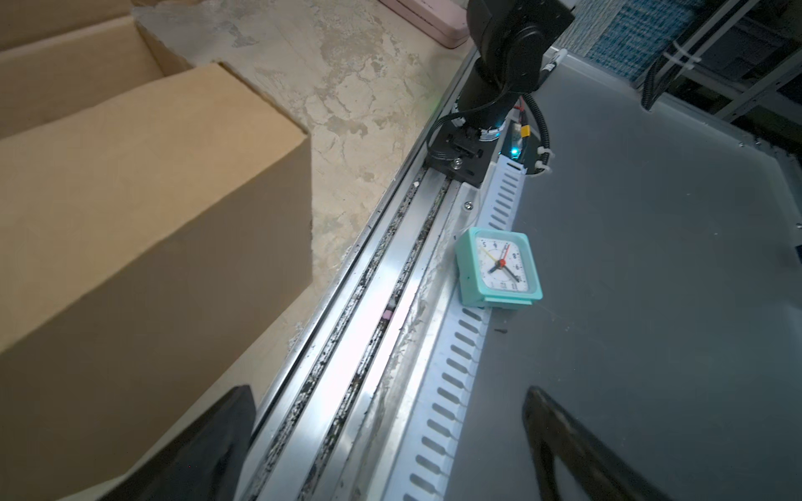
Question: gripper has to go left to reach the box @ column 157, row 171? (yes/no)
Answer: yes

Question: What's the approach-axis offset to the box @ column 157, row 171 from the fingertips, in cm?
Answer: 2.6 centimeters more.

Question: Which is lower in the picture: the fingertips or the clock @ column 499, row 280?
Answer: In the picture, the fingertips appear lower than the clock @ column 499, row 280.

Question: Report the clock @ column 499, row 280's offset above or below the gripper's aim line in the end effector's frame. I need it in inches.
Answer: Shift 1.8 inches down.

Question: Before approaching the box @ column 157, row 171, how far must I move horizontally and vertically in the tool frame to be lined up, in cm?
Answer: The gripper should go 6.9 centimeters to the left and 6.7 centimeters up.

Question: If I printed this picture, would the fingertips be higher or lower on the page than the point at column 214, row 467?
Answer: In the picture, the fingertips appear higher than the point at column 214, row 467.

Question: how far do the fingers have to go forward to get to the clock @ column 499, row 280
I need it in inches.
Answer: Looks like 5.3 inches.

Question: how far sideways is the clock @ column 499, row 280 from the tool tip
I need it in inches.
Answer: I'd say 3.9 inches to the right.

